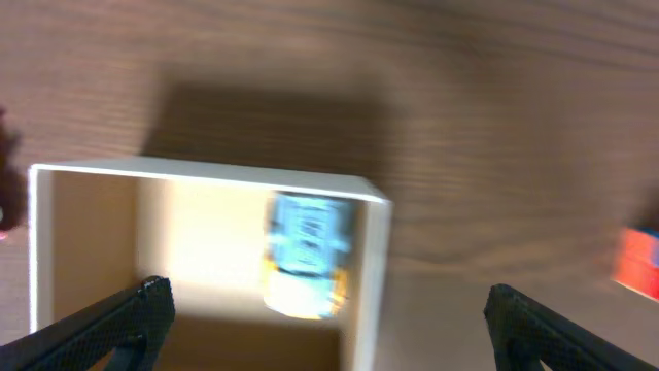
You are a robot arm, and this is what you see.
Seen from the camera, the box at x=138, y=216 lies at a depth of 0.281 meters.
The box at x=138, y=216 is positioned to the gripper's left.
